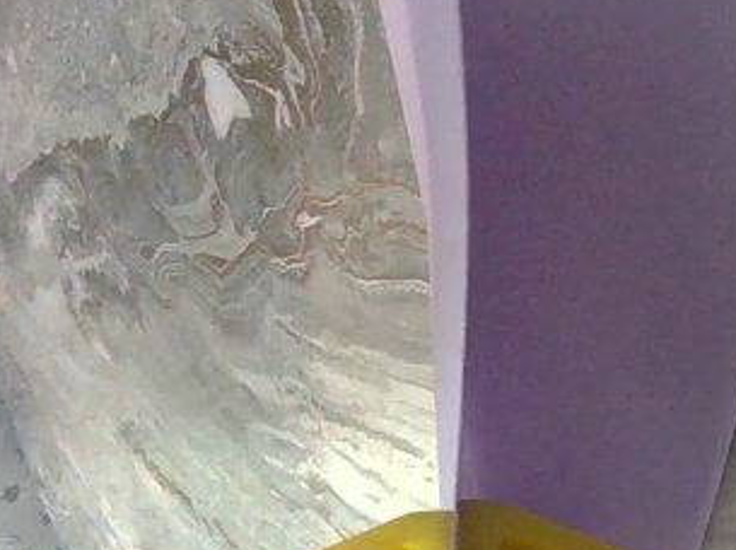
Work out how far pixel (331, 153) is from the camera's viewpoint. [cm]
17.7 cm
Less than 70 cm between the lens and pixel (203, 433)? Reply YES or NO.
YES
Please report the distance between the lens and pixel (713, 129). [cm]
10.0 cm
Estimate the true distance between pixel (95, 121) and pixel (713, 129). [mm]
231 mm
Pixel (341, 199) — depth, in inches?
7.1 in
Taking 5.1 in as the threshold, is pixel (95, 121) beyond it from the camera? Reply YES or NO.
YES
